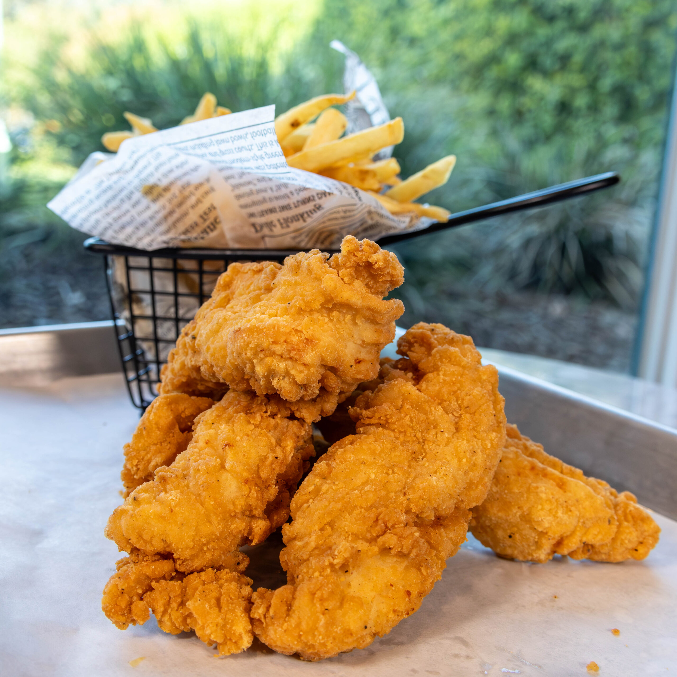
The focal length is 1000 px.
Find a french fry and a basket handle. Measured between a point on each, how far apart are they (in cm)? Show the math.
French fry: pixel (349, 147), depth ≈ 41.7 cm
Basket handle: pixel (514, 204), depth ≈ 43.4 cm
Offset across the image ≈ 7.5 cm
Depth offset = 43.4 − 41.7 = 1.7 cm
Straight-line distance = √(offset across the image² + depth offset²) = √(7.5² + 1.7²) = 7.7 cm
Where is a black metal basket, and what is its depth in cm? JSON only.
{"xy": [194, 277], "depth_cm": 45.8}
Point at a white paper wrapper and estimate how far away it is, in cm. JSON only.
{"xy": [218, 192], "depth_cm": 42.1}
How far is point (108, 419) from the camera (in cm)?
47.6
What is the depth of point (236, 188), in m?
0.417
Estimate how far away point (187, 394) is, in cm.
36.6
